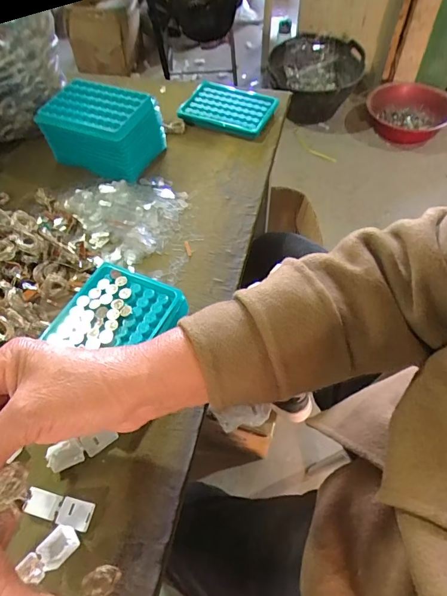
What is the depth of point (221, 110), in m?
0.59
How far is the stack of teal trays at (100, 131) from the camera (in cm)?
51.8
